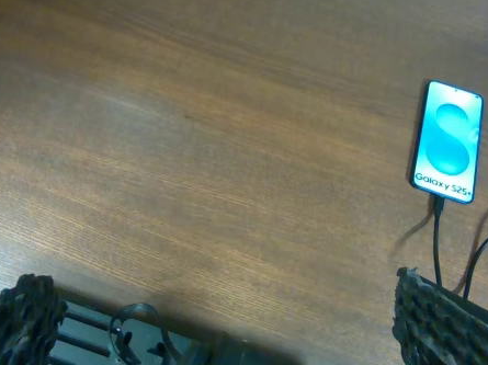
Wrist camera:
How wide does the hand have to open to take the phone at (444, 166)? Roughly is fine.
3 inches
